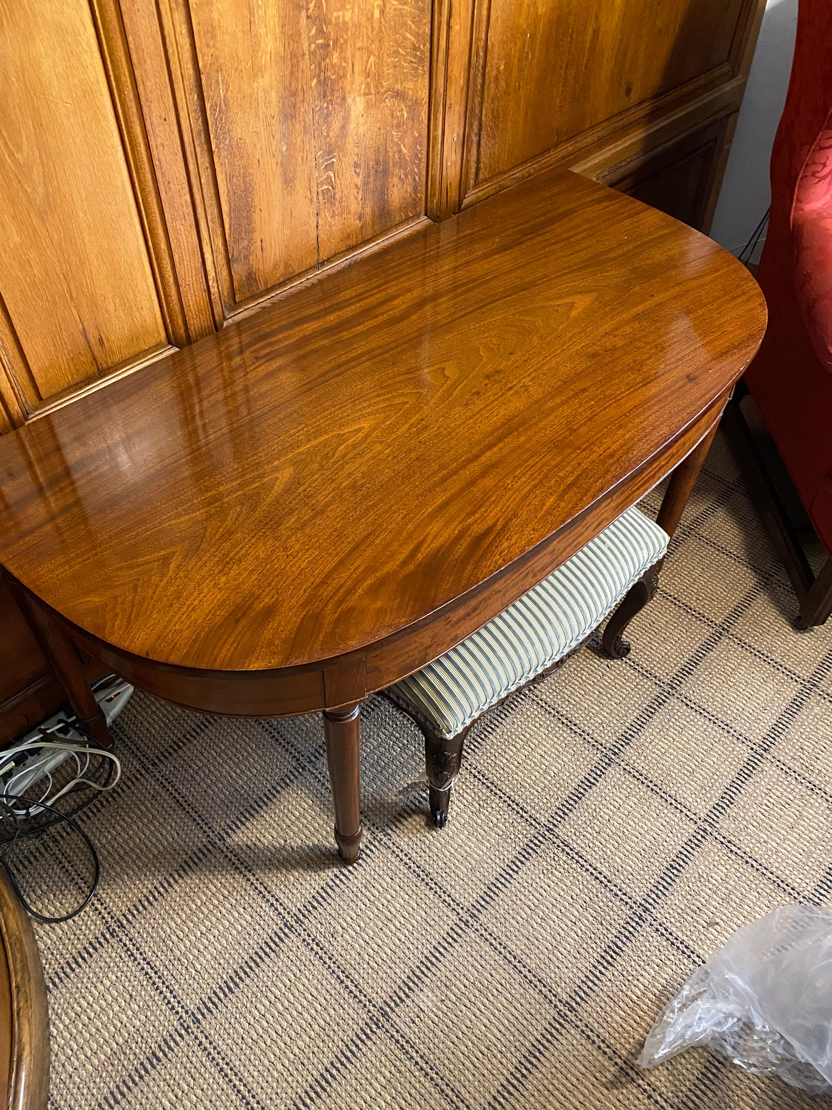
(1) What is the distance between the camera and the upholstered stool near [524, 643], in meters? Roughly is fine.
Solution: ~1.77 meters
